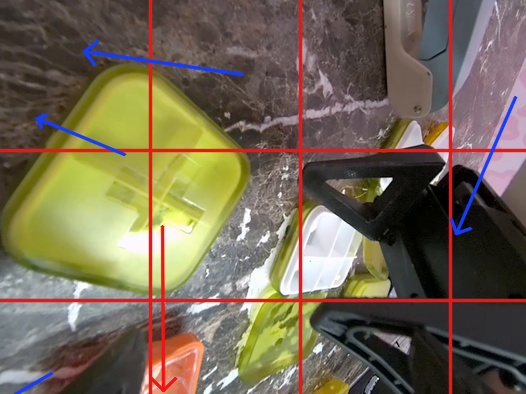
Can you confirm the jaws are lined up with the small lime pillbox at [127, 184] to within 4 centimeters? no
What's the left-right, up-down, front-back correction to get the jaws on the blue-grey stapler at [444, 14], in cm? I can touch the blue-grey stapler at [444, 14] with my fingertips by moving 10.3 centimeters to the right, 9.8 centimeters up and 13.5 centimeters forward.
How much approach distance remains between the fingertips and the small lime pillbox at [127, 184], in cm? In the gripper's forward direction, the gap from the tips to the small lime pillbox at [127, 184] measures 2.3 centimeters.
